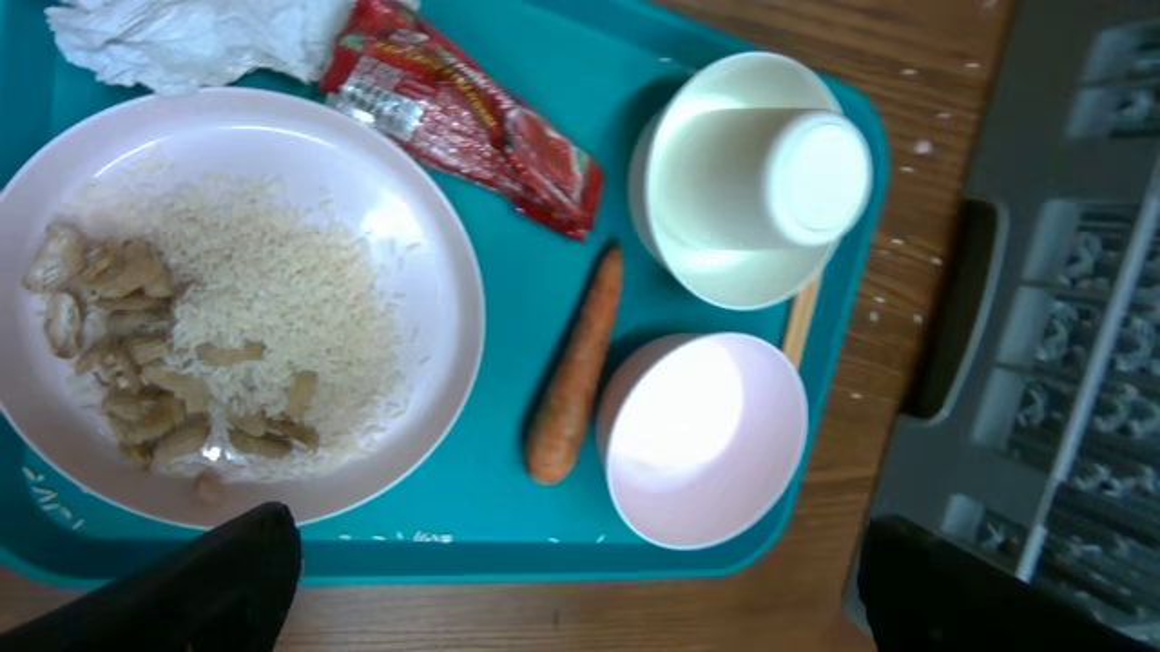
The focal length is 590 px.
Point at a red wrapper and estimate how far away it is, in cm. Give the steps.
Pixel: (405, 82)
Edges: (339, 38), (599, 200)
Apparent span = √((599 − 339)² + (200 − 38)²) = 306 px
Real span ≈ 13.1 cm
Distance from the camera = focal length × real span / apparent span = 590 × 13.1 / 306 = 25.3 cm
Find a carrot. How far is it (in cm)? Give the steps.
Pixel: (557, 433)
Edges: (538, 482), (623, 262)
Apparent span = √((623 − 538)² + (482 − 262)²) = 236 px
Real span ≈ 12.1 cm
Distance from the camera = focal length × real span / apparent span = 590 × 12.1 / 236 = 30.2 cm
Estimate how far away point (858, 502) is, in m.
0.429
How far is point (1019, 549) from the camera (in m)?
0.348
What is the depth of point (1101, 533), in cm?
37.1
